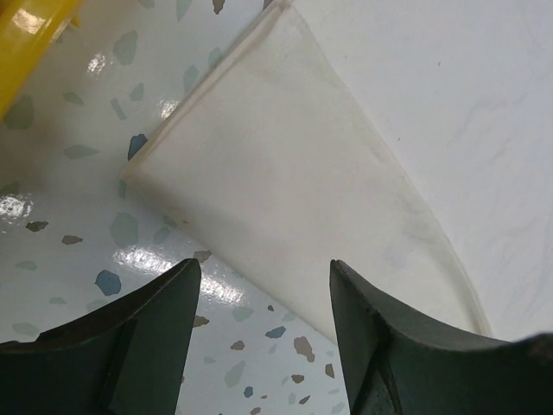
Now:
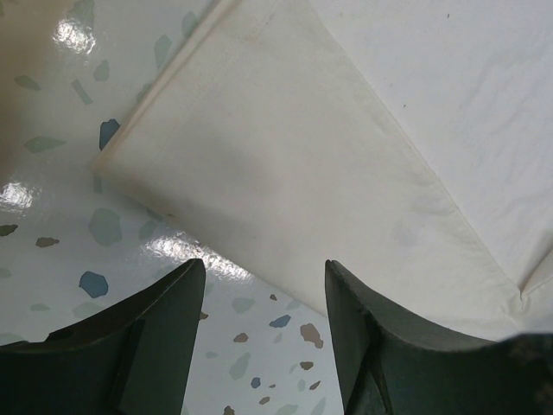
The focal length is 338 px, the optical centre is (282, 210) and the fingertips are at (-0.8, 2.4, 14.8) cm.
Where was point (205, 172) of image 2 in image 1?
[218, 185]
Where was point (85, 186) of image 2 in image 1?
[112, 191]
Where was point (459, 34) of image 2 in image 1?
[448, 79]
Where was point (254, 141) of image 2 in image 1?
[263, 161]
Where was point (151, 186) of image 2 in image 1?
[169, 195]
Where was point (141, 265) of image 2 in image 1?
[152, 268]
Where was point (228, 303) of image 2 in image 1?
[228, 311]
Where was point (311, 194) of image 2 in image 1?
[311, 212]
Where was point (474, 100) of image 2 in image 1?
[462, 138]
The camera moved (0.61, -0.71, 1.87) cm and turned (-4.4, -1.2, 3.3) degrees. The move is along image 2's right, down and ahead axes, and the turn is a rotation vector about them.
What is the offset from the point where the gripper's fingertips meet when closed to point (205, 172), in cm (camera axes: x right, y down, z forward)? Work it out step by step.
Same point in image 1: (218, 185)
Lens distortion: small
Corrected for the turn = (218, 185) rotated by (4.4, 1.2, -3.3) degrees = (223, 162)
Shift in x = 223 - 205 = 18 px
Pixels from centre = 223 - 282 = -59 px
Depth = (focal length * move right - pixels from centre * move ahead) / shift = (338 * 0.61 - (-59) * 1.87) / 18 = (206.18 - (-110.33)) / 18 = 316.51 / 18 = 17.6 cm
Right of the camera = (x - centre x) * depth / focal length = (205 - 282) * 17.6 / 338 = -4.0 cm
Down from the camera = (y - centre y) * depth / focal length = (172 - 210) * 17.6 / 338 = -2.0 cm
Offset = (right, down, depth) - fingertips = (-4.0, -2.0, 17.6) - (-0.8, 2.4, 14.8) = (-3.2, -4.4, 2.8) cm
Between the fingers? no
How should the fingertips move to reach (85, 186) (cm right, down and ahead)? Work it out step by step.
Same point in image 1: (112, 191)
Lens distortion: small
Corrected for the turn = (112, 191) rotated by (4.4, 1.2, -3.3) degrees = (118, 175)
Shift in x = 118 - 85 = 33 px
Pixels from centre = 118 - 282 = -164 px
Depth = (focal length * move right - pixels from centre * move ahead) / shift = (338 * 0.61 - (-164) * 1.87) / 33 = (206.18 - (-306.68)) / 33 = 512.86 / 33 = 15.5 cm
Right of the camera = (x - centre x) * depth / focal length = (85 - 282) * 15.5 / 338 = -9.0 cm
Down from the camera = (y - centre y) * depth / focal length = (186 - 210) * 15.5 / 338 = -1.1 cm
Offset = (right, down, depth) - fingertips = (-9.0, -1.1, 15.5) - (-0.8, 2.4, 14.8) = (-8.2, -3.5, 0.7) cm
Between the fingers? no
